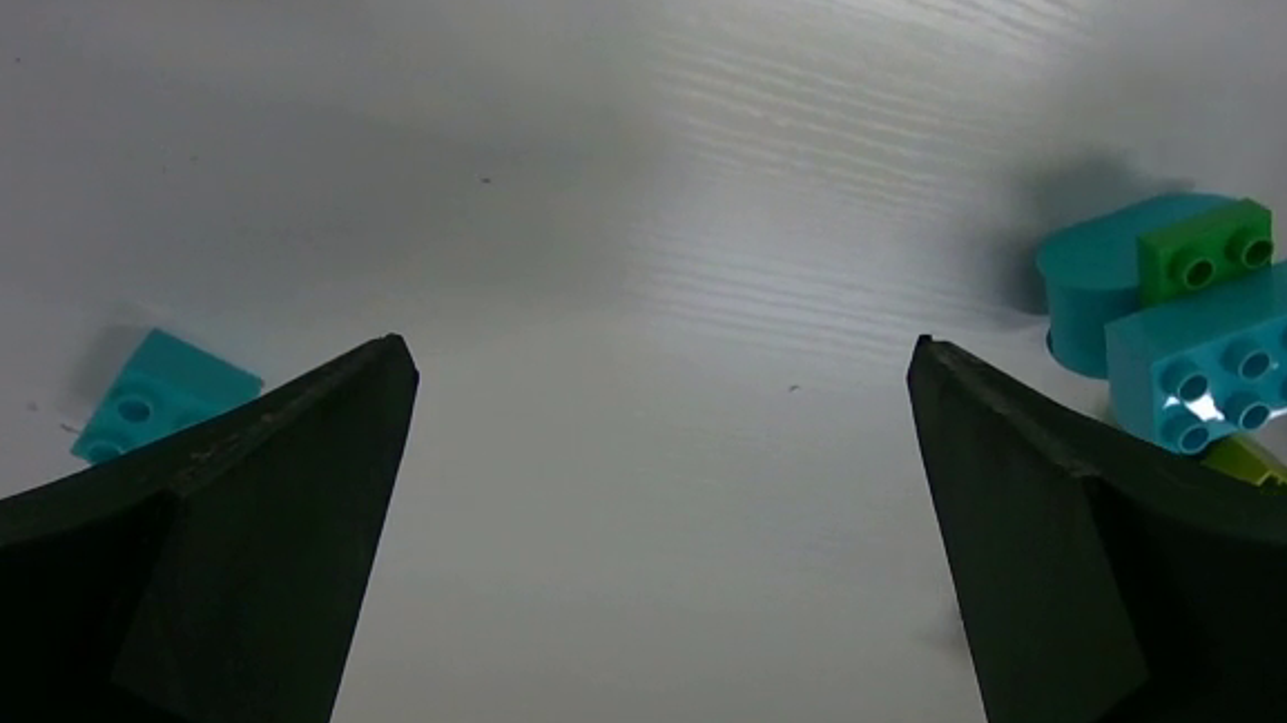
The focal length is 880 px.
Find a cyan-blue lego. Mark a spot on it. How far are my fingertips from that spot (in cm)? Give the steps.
Where the fingertips would meet: at (657, 355), depth: about 14.9 cm
Cyan-blue lego: at (1207, 367), depth: about 20.8 cm
Ahead = object depth - fingertip depth = 20.8 - 14.9 = 5.9 cm
Right of the fingertips: about 12.9 cm
Down from the fingertips: about 1.0 cm
Straight-line distance = sqrt(ahead^2 + right^2 + down^2) = sqrt(5.9^2 + 12.9^2 + 1.0^2) = 14.2 cm
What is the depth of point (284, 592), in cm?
10.4
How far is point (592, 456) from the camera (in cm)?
26.9
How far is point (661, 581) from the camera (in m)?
0.295
